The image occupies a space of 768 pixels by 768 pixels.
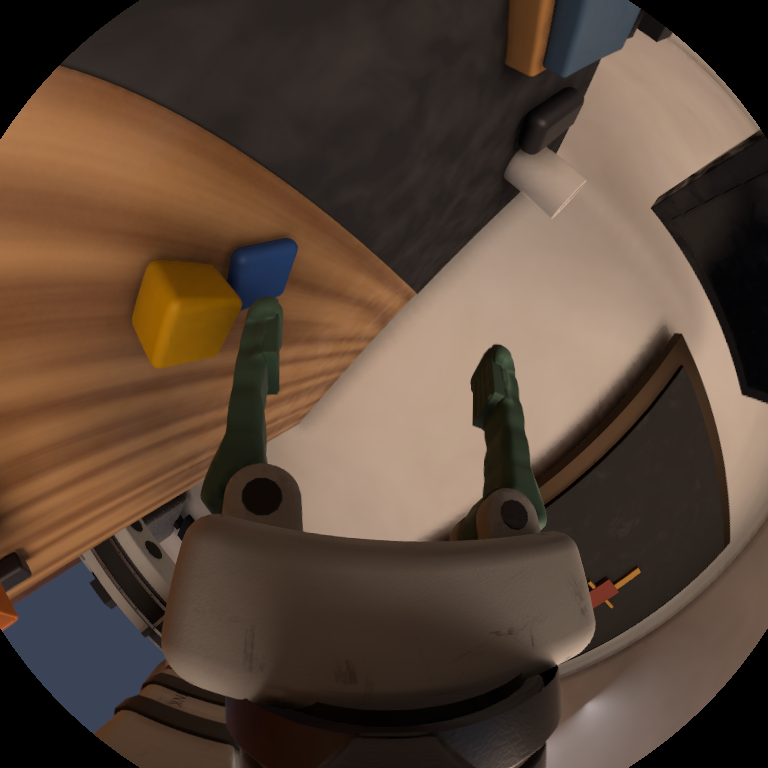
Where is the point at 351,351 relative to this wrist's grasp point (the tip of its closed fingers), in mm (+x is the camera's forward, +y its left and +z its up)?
(387, 63, 42)

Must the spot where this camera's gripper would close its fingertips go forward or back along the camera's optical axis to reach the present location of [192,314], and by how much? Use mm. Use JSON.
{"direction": "back", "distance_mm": 46}

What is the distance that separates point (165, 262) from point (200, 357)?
0.162 feet

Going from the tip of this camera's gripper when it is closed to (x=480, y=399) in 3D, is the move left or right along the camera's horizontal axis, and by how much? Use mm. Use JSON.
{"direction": "right", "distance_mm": 43}

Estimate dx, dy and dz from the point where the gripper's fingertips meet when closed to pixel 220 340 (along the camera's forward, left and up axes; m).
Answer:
(-0.017, 0.081, 0.001)

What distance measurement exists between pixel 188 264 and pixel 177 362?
4.6 centimetres

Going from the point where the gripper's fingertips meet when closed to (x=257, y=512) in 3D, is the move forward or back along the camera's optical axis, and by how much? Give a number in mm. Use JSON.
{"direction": "back", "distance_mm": 85}

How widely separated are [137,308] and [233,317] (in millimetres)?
50

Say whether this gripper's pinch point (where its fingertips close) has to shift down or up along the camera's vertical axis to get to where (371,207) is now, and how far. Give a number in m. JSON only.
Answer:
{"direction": "up", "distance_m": 0.114}

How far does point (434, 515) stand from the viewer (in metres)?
0.63

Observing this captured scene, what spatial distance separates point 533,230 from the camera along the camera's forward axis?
1.485 feet

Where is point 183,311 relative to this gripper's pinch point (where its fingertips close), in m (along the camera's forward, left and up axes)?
(-0.051, 0.077, 0.007)

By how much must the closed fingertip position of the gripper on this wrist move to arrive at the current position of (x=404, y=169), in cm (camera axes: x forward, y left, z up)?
(2.7, -1.5, 14.0)

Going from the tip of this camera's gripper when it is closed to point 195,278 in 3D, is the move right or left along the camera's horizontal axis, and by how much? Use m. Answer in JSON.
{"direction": "left", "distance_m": 0.083}

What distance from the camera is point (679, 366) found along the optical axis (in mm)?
354

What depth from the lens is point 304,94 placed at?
0.07m

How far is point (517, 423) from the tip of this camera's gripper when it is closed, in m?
0.07

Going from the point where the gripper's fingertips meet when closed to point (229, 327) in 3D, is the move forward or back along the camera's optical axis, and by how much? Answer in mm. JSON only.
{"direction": "back", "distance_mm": 18}

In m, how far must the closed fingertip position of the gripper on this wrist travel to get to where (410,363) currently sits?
0.45

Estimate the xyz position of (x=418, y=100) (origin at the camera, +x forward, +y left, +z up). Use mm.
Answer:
(101, -21, 171)
